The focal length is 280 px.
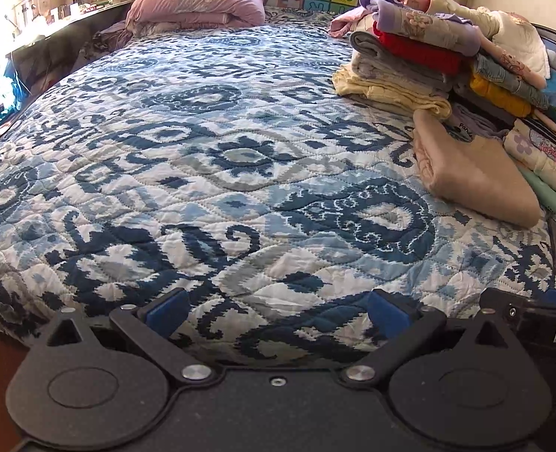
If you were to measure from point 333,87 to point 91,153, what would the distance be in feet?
1.765

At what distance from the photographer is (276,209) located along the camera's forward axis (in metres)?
0.332

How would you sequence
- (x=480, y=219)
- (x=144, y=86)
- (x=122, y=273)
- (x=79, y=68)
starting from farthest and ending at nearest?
(x=79, y=68) → (x=144, y=86) → (x=480, y=219) → (x=122, y=273)

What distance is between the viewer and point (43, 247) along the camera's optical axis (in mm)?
253

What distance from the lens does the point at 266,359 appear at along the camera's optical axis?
10.18 inches

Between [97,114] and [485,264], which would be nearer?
[485,264]

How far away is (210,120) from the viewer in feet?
1.448

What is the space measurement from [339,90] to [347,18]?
78.0 cm

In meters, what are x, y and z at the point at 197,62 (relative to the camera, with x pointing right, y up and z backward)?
(-0.235, 0.479, -0.686)

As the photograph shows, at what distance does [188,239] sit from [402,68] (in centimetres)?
54.4

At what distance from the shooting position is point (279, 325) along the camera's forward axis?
0.254 metres

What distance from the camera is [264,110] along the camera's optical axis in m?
0.481

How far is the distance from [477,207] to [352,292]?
264 mm

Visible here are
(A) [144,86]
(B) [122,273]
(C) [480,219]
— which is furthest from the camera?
(A) [144,86]

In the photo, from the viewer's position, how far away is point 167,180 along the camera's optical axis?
340 mm

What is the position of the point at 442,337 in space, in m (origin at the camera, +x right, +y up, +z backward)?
(0.056, -0.038, -0.077)

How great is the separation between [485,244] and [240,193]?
35.7 cm

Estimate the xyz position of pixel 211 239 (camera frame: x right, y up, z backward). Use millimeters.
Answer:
(-71, -14, -290)

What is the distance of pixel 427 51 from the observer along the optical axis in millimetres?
423

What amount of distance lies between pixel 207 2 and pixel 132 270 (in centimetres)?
126.6

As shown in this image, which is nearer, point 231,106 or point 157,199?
point 157,199

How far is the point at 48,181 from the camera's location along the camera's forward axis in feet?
1.055

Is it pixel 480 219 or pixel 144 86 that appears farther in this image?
pixel 144 86
